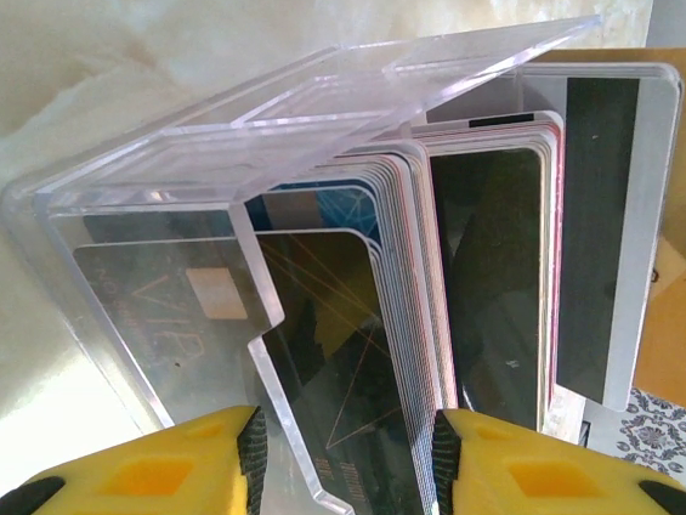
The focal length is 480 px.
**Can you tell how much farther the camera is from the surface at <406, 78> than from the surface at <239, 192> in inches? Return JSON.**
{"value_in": 1.4}

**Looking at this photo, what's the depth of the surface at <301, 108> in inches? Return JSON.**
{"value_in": 3.9}

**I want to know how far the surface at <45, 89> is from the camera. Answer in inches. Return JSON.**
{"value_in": 3.3}

